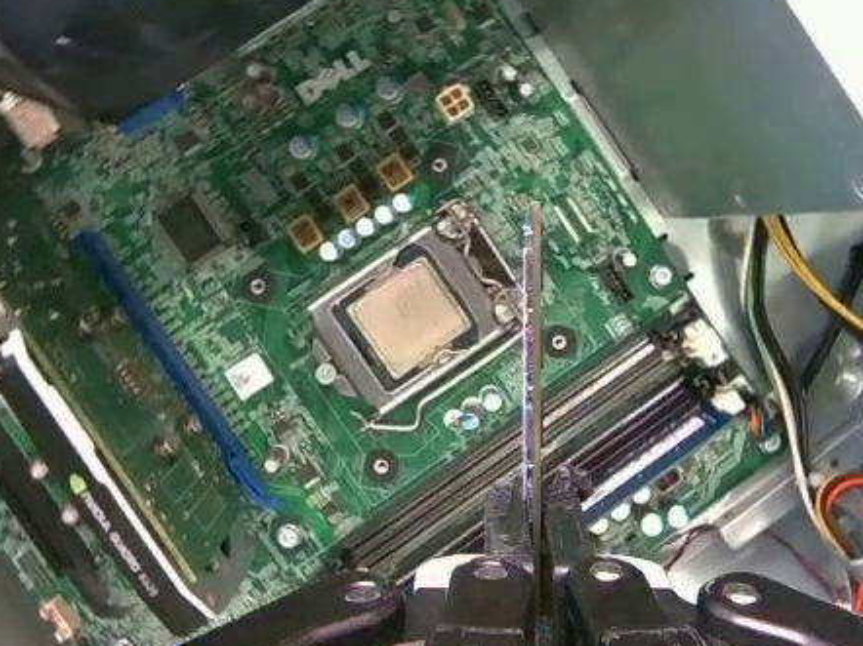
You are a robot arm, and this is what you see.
The distance from the green motherboard at [289, 242] to the processor socket at [424, 311] is 5.2 cm.
The processor socket at [424, 311] measures 4.6 cm across.
The z-distance from the camera to the processor socket at [424, 311] is 26.4 cm.
The span of the processor socket at [424, 311] along its longest direction is 6.6 cm.
